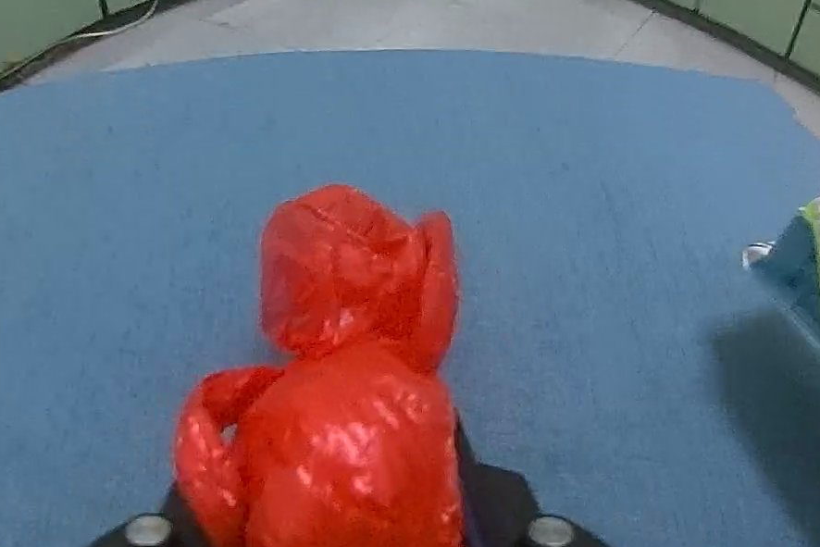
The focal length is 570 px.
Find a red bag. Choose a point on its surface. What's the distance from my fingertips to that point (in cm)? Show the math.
Where the fingertips would meet: pixel (350, 436), depth ≈ 13.1 cm
Red bag: pixel (329, 498), depth ≈ 7.8 cm
Ahead = object depth − fingertip depth = 7.8 − 13.1 = -5.3 cm
Right of the fingertips ≈ -0.3 cm
Down from the fingertips ≈ -0.5 cm
Straight-line distance = √(ahead² + right² + down²) = √((-5.3)² + (-0.3)² + (-0.5)²) = 5.3 cm
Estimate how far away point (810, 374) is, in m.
0.134
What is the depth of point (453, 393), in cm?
13.5
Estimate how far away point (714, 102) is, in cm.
23.1
